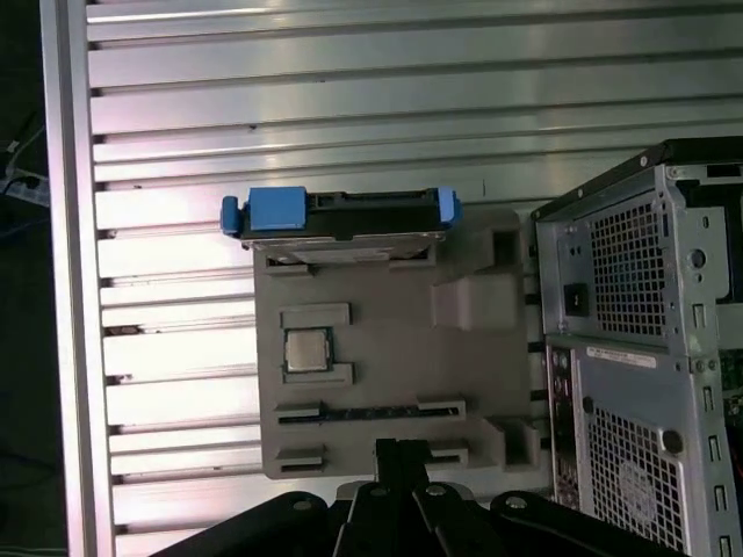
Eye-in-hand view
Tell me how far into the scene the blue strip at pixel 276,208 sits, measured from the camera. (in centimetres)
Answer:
21.9 cm
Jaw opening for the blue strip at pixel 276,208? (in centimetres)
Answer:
2.7 cm
